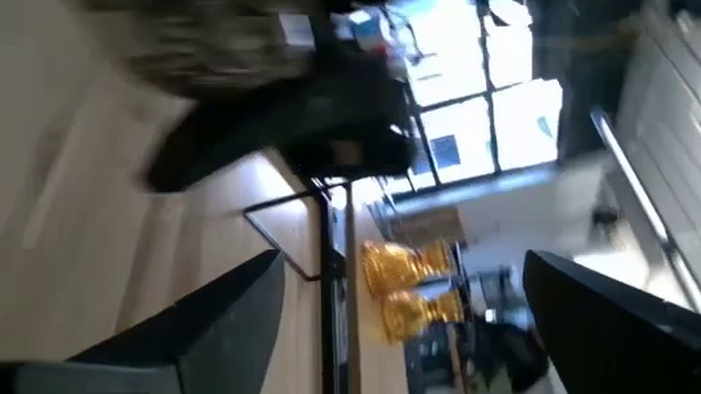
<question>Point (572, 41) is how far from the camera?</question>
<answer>382.0 cm or so.</answer>
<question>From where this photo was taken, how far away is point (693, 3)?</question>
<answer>I'd estimate 277.7 cm.</answer>
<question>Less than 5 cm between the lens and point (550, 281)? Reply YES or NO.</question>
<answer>NO.</answer>
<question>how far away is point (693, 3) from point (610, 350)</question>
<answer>About 381.0 cm, straight-line.</answer>
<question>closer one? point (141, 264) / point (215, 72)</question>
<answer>Pretty sure it's point (215, 72).</answer>
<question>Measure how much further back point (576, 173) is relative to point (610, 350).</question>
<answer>Point (576, 173) is farther by 436.7 cm.</answer>
